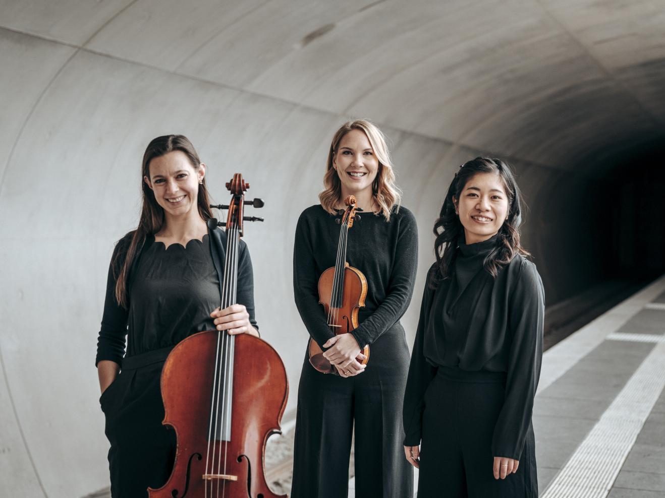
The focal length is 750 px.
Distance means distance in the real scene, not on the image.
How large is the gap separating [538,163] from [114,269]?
48.0ft

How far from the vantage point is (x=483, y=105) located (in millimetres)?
10477

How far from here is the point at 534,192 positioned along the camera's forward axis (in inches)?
689

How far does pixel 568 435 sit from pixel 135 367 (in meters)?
3.73

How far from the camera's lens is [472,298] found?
254 centimetres

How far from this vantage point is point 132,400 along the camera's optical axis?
2533mm

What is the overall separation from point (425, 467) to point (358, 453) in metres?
0.35

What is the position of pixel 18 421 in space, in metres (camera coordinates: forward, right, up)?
(4.55, -1.91, -1.05)

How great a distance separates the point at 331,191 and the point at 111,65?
7.91 ft

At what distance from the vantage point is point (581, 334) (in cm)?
966

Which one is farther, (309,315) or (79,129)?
(79,129)

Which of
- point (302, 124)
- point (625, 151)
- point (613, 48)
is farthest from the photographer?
point (625, 151)

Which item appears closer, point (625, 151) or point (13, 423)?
point (13, 423)

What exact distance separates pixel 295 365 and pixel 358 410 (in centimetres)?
536

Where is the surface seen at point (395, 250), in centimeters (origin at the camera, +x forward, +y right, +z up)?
(292, 25, -1)

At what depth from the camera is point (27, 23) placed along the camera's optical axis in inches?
153

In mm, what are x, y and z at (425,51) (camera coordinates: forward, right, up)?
(7473, 927, 1982)

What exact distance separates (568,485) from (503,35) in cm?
488

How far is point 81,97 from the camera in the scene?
475 cm

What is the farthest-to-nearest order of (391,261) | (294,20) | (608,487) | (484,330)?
1. (294,20)
2. (608,487)
3. (391,261)
4. (484,330)

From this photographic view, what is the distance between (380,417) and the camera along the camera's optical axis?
2822 mm

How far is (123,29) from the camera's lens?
4.48m

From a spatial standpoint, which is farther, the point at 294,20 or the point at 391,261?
the point at 294,20
